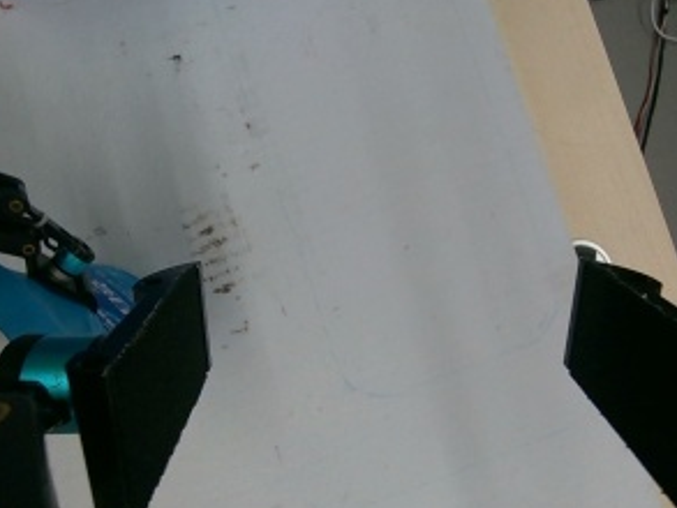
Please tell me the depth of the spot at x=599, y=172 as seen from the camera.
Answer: 42.0 centimeters
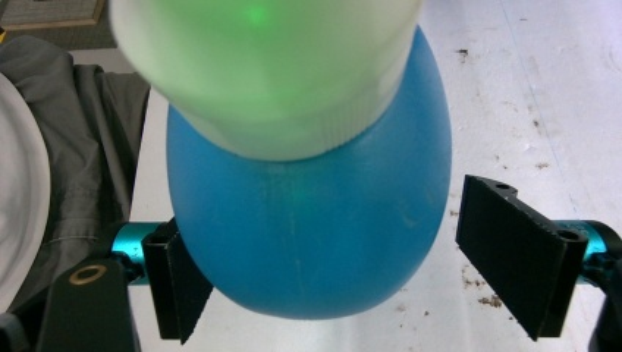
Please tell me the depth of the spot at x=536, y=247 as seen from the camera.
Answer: 7.0 centimeters
